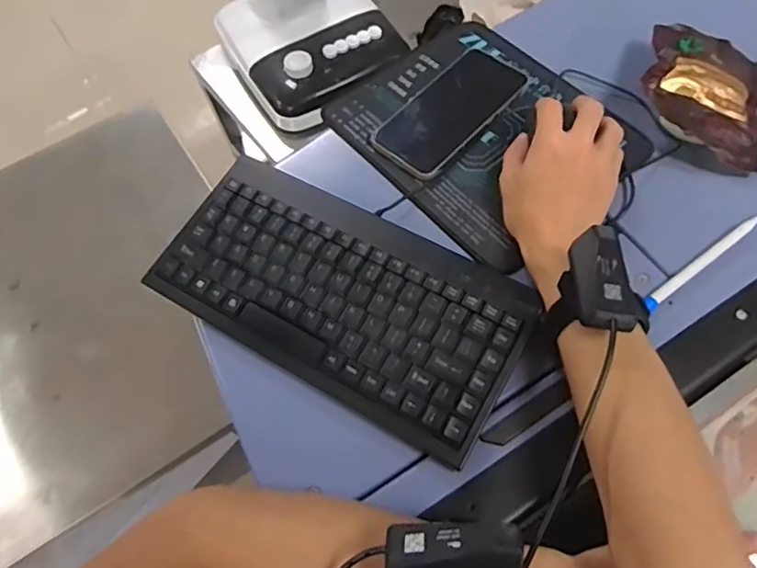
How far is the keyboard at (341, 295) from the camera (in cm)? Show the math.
Edges: (194, 216), (504, 386)
Real size across the view ≈ 28.5 cm
Apparent size = sqrt((504 - 194)^2 + (386 - 216)^2) = 354 px
Focal length ≈ 550 px
Distance from the camera = focal length * real size / apparent size = 550 * 28.5 / 354 = 44.3 cm
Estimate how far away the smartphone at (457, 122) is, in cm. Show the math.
Edges: (396, 163), (500, 61)
Real size across the view ≈ 14.1 cm
Apparent size = sqrt((500 - 396)^2 + (163 - 61)^2) = 146 px
Distance from the camera = focal length * real size / apparent size = 550 * 14.1 / 146 = 53.1 cm
